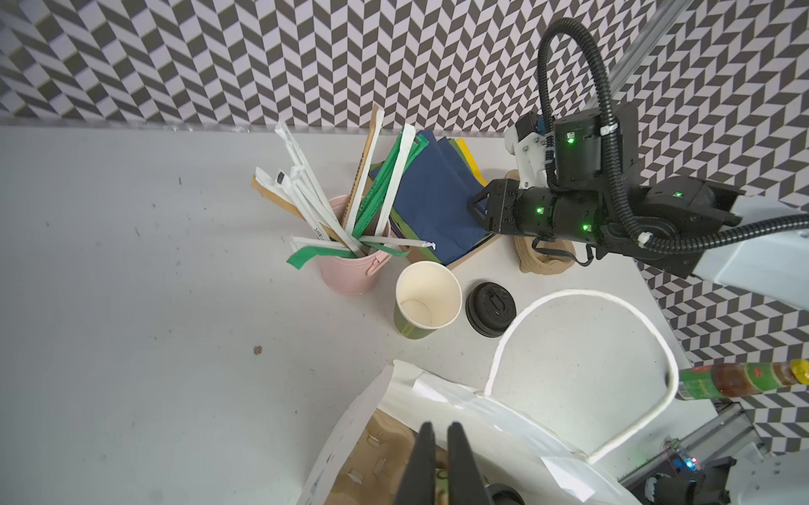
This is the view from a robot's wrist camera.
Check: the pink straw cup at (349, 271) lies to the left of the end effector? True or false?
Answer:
True.
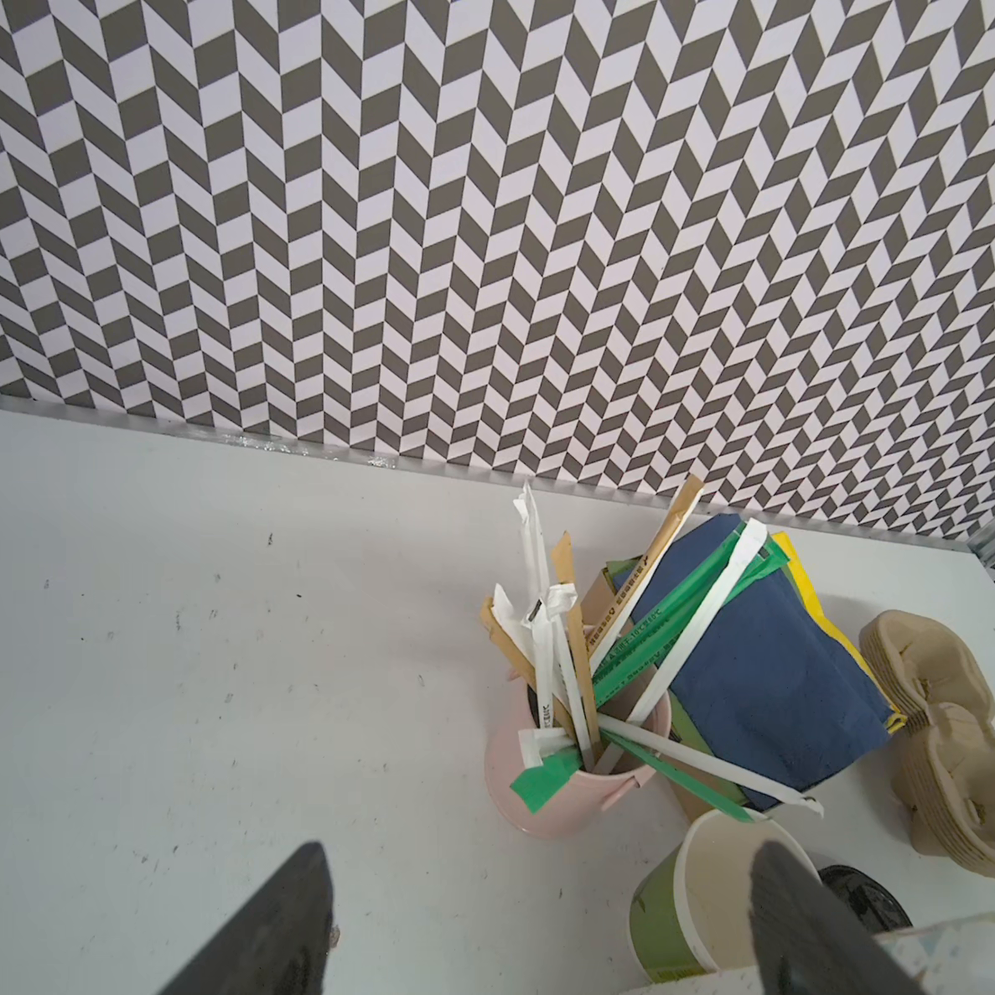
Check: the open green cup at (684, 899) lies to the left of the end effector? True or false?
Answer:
False.
